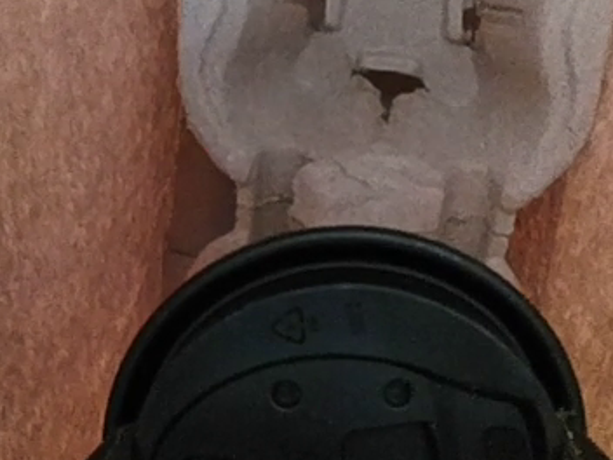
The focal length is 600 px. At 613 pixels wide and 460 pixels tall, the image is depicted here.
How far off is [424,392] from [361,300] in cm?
1.6

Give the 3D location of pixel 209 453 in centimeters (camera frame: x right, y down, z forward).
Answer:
(-1.4, 3.2, 8.1)

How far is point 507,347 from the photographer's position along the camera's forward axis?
0.273 feet

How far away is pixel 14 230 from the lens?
0.345 feet

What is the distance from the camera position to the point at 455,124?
157 mm

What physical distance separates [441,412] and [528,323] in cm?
2.1

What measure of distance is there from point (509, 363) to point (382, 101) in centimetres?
9.6

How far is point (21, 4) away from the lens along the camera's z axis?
0.304 feet

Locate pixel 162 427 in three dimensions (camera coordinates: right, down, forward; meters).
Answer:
(-0.021, 0.029, 0.083)

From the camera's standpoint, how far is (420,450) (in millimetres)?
80

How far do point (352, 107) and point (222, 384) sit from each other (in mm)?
98

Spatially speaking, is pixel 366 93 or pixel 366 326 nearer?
pixel 366 326

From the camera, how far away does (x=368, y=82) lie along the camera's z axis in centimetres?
15.9

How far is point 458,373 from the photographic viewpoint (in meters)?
0.08

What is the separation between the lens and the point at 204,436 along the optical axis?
8.2cm

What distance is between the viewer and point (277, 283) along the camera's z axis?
88mm

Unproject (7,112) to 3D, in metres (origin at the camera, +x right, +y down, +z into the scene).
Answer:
(-0.053, -0.020, 0.097)

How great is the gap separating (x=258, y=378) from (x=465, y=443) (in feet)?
0.10

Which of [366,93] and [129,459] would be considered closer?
[129,459]
